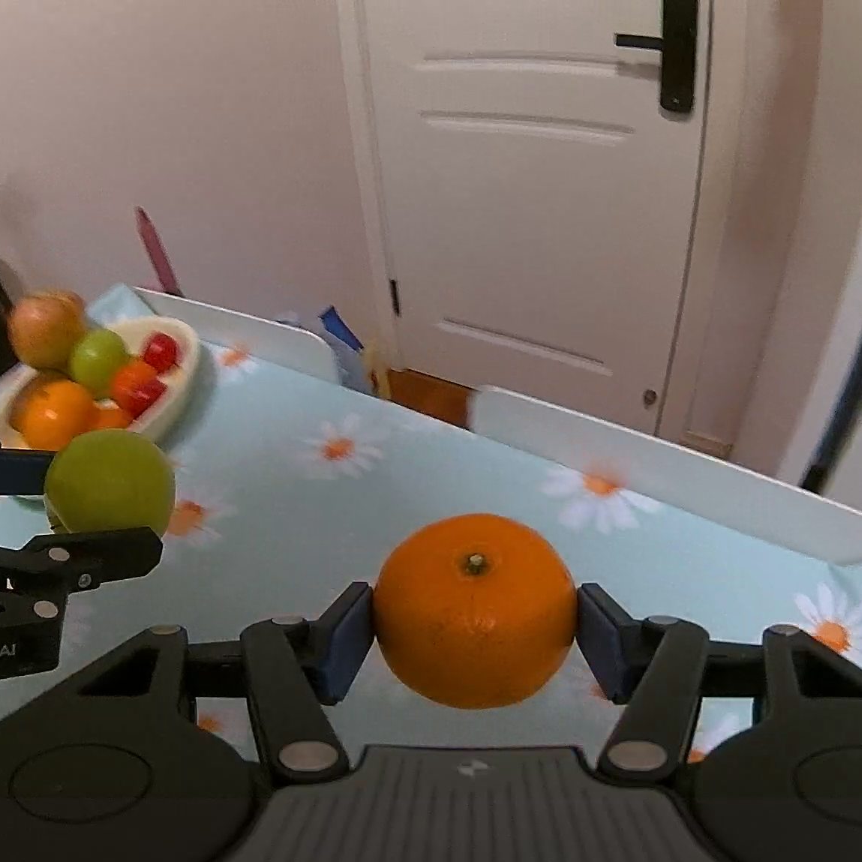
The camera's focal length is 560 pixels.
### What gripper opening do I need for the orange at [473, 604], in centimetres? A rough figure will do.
5 cm.

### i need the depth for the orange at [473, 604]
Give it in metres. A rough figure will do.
0.12 m.

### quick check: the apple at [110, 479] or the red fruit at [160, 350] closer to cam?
The apple.

